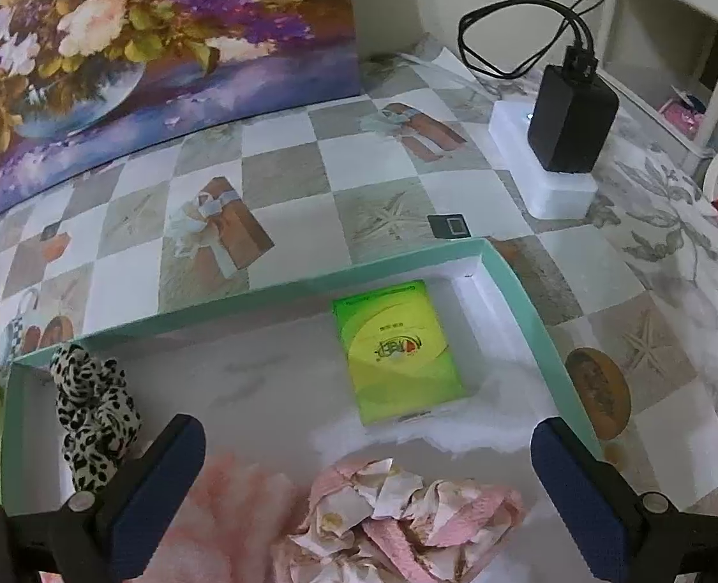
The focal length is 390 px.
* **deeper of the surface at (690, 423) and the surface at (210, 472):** surface at (690, 423)
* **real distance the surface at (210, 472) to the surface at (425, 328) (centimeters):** 11.3
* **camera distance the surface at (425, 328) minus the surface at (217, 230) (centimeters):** -7.8
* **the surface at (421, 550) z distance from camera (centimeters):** 12.6
